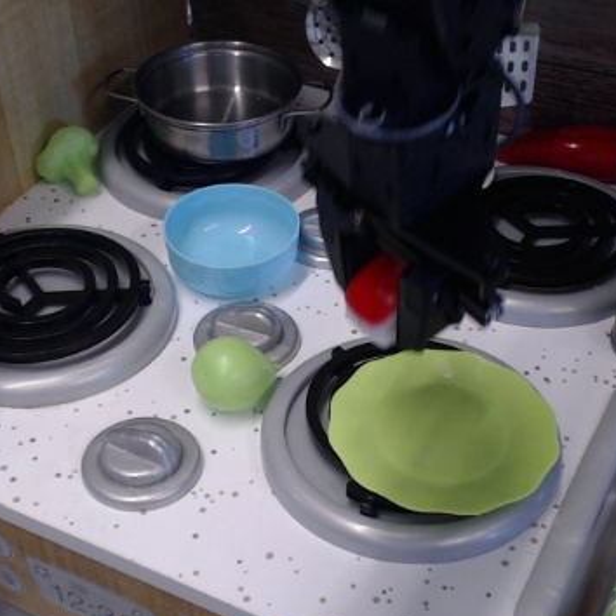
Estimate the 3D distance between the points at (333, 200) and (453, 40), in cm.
10.3
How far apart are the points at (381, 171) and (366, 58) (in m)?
0.043
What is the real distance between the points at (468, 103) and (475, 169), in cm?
3.5
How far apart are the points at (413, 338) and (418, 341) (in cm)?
0.2
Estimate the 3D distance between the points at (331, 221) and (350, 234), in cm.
1.3
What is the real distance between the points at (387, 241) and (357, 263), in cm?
3.5
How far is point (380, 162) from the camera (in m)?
0.345
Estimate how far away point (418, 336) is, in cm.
39.7
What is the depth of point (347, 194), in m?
0.392
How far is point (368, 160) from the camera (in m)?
0.351
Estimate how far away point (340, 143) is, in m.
0.383
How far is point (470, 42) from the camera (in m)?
0.305
